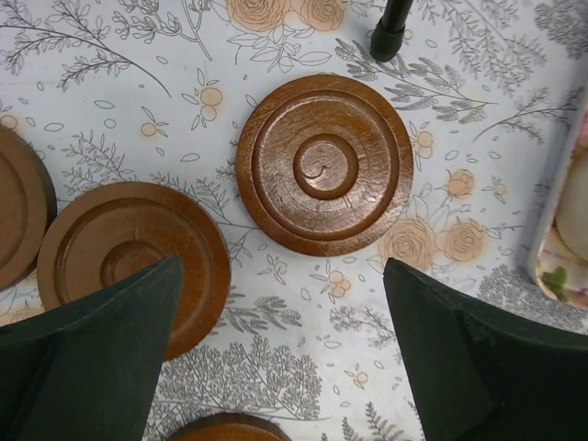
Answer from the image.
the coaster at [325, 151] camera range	22.2 cm.
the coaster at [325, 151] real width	10.8 cm.
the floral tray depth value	25.0 cm.
